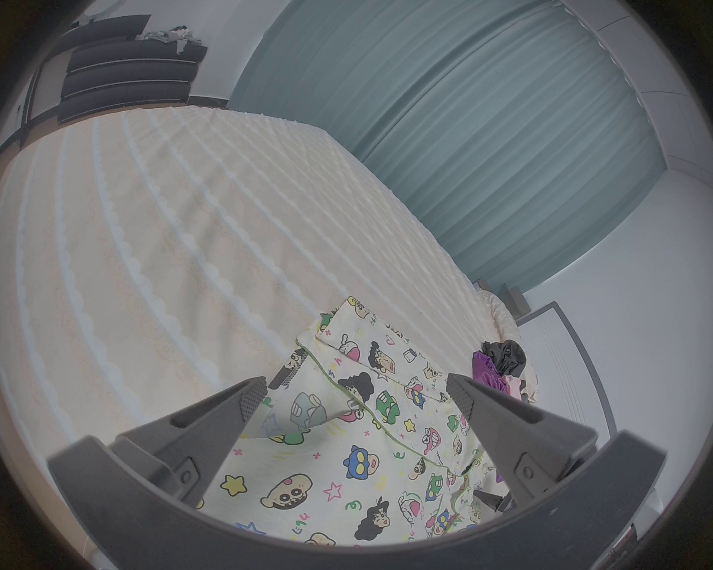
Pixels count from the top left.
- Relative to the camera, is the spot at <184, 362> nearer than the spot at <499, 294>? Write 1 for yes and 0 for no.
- 1
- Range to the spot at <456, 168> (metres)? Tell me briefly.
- Depth: 1.096 m.
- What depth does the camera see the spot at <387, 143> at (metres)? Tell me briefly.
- That's 1.152 m.
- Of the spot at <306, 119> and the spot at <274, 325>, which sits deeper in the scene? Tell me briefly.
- I'd go with the spot at <306, 119>.
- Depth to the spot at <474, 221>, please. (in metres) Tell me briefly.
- Roughly 1.232 m.
